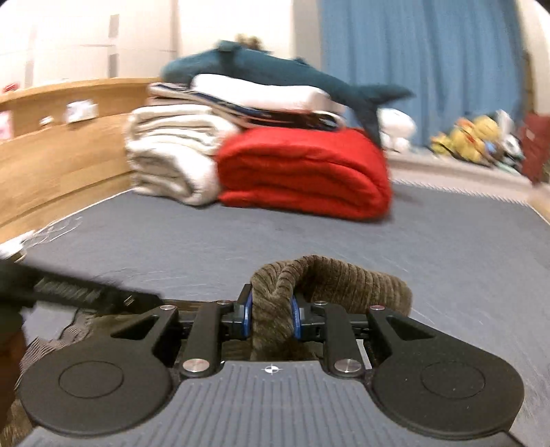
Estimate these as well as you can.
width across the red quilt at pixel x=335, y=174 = 0.269 metres
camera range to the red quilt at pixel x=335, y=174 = 0.705 metres
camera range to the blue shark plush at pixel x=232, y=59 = 0.933 metres
